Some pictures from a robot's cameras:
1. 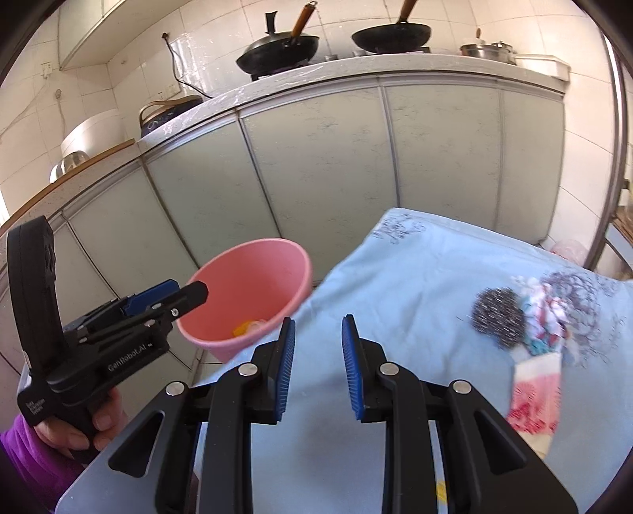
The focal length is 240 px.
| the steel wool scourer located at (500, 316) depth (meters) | 0.167 |
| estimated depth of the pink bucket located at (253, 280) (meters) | 0.458 |
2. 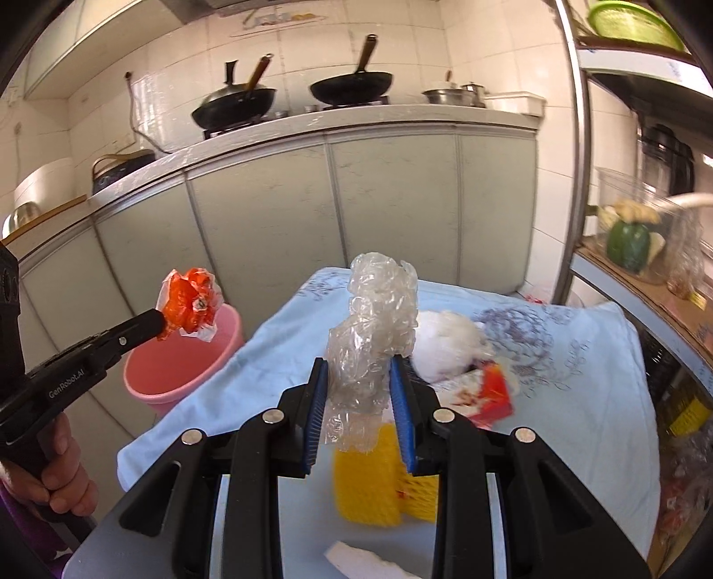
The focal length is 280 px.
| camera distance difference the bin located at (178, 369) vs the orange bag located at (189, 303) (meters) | 0.254 |
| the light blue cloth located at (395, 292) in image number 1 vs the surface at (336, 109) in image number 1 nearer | light blue cloth located at (395, 292) in image number 1 |
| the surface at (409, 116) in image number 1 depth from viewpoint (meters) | 0.546 |
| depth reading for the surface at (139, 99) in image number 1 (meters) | 0.883 |
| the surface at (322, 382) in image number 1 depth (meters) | 0.209 |
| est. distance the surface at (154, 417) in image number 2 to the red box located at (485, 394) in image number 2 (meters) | 1.015 |
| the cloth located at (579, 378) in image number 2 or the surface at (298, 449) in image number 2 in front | surface at (298, 449) in image number 2 |
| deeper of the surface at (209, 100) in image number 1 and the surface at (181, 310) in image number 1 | surface at (209, 100) in image number 1 |
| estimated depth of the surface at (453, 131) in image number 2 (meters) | 0.684 |
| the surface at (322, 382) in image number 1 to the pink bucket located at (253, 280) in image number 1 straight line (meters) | 0.289 |
